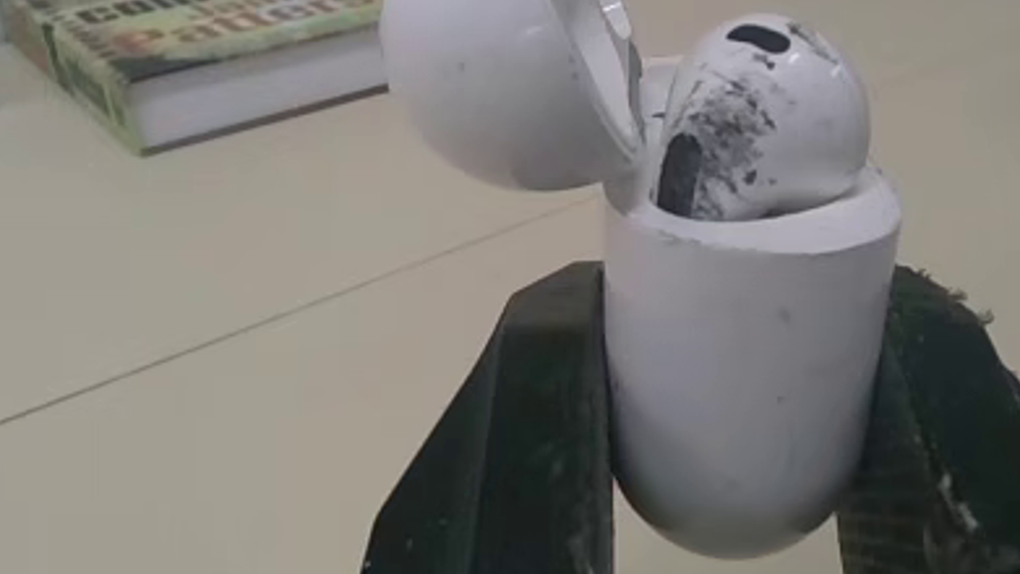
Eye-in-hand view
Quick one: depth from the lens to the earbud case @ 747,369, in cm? The depth is 6.8 centimeters.
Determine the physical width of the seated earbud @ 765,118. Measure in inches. My estimate is 0.6 inches.
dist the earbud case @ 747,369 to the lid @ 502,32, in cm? Roughly 2.7 centimeters.
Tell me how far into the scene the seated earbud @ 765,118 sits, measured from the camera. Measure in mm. 67 millimeters.
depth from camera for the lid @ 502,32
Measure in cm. Roughly 6.4 centimeters from the viewpoint.
